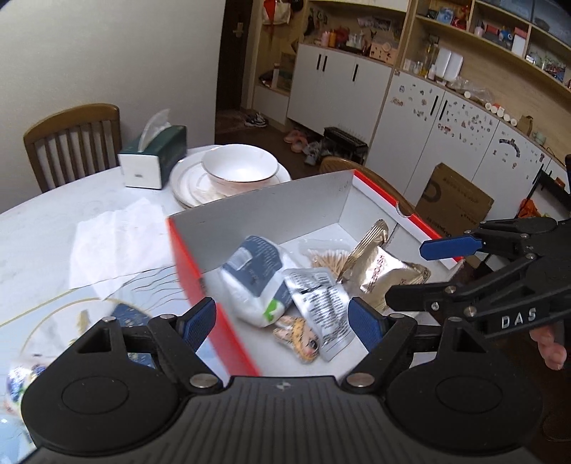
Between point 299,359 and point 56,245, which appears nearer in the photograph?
point 299,359

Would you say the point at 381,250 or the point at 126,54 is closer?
the point at 381,250

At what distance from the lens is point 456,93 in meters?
1.25

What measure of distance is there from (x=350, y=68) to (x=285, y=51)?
0.93m

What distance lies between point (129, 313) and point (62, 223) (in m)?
0.24

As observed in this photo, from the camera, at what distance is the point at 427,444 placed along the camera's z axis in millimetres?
35

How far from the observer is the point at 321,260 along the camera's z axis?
1.181 feet

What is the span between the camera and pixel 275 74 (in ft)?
8.00

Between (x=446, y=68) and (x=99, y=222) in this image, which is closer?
(x=99, y=222)

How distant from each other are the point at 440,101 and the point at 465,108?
0.17 metres

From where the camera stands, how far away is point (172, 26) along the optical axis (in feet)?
2.56

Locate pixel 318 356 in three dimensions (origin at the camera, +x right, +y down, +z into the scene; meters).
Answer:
(0.039, 0.132, 0.276)

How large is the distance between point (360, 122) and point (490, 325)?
6.840 ft

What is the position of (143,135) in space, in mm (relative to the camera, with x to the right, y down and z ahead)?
(-245, -180, 400)

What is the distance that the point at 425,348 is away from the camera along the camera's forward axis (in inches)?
3.22

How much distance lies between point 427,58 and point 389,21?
0.51 metres

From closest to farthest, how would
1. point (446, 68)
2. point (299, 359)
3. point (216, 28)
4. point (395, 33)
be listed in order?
1. point (299, 359)
2. point (216, 28)
3. point (446, 68)
4. point (395, 33)

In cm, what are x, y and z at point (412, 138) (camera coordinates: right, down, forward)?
(89.7, -68.8, 160.7)

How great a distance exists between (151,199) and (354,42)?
7.775 ft

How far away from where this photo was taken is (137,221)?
0.38m

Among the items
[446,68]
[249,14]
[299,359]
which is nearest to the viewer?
[299,359]

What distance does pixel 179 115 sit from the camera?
110.6cm

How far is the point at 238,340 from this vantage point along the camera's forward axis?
0.17 m
